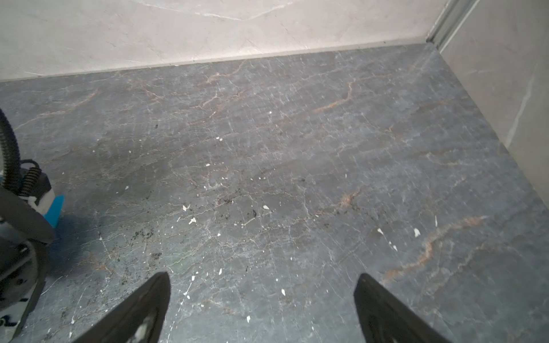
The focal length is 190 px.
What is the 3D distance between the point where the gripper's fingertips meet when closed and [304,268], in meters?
0.181

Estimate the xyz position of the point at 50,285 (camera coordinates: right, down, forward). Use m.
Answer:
(-0.292, 0.147, 0.264)

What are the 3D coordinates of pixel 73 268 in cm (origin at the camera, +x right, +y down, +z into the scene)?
(-26.7, 12.8, 27.2)

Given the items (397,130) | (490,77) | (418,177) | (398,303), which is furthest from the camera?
(490,77)

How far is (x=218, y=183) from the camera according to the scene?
0.314 m

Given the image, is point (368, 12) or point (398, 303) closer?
point (398, 303)

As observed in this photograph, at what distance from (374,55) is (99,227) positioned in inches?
23.73

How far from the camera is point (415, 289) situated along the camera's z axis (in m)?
0.234

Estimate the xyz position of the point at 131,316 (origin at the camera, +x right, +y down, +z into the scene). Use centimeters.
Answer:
(-4.6, 4.8, 6.8)

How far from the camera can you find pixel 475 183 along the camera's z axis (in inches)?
11.23

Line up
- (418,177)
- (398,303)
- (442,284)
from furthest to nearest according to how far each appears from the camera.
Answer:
1. (418,177)
2. (442,284)
3. (398,303)

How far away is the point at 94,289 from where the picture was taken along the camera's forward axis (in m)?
0.258

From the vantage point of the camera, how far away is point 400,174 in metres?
0.299

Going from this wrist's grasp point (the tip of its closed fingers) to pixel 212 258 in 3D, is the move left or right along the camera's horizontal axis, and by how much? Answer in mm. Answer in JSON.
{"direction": "left", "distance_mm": 68}

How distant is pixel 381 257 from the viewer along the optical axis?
25.2 centimetres

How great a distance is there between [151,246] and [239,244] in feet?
0.418

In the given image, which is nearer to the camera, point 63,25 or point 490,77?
point 490,77

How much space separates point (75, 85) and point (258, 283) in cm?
57.2

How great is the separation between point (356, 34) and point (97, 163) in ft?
1.966

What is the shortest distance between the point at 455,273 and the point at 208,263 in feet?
1.030

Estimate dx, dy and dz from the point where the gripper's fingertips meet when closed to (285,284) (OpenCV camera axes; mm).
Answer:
(30, 84, 151)

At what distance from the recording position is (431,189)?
0.939 ft

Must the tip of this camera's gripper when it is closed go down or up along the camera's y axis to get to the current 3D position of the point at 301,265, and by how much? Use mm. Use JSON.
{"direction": "down", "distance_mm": 65}

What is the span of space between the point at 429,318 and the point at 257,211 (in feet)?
0.772

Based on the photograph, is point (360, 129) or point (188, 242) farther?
point (360, 129)

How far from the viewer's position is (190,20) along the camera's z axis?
0.412 metres

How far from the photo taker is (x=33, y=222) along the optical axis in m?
0.209
